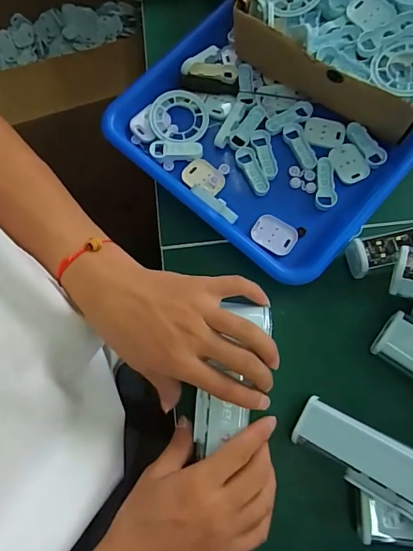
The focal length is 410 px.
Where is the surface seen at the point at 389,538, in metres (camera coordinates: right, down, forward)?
(0.127, 0.183, 0.284)

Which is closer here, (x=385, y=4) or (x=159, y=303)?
(x=159, y=303)

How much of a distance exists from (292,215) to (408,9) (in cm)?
18.9

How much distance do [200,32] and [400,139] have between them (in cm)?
21.8

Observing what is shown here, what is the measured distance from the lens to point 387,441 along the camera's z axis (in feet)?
0.929

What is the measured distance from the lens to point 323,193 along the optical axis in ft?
1.235

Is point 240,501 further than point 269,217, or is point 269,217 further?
point 269,217

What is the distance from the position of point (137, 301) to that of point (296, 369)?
156 millimetres

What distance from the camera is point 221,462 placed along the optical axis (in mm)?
282

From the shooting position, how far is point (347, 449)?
0.951 feet

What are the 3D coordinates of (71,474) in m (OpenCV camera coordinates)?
(-0.093, 0.138, 0.283)

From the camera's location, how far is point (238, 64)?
0.416 m

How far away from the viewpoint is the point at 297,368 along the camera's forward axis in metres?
0.348

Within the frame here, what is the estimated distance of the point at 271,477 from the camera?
0.292 metres

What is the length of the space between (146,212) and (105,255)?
55.8 cm

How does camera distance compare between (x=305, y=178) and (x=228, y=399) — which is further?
(x=305, y=178)

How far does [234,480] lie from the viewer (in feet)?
0.916

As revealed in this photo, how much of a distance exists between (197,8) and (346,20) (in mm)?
189

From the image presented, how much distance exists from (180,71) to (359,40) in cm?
16.7

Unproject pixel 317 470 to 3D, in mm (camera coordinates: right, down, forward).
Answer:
(87, 153, 320)

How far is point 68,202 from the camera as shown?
0.310 metres
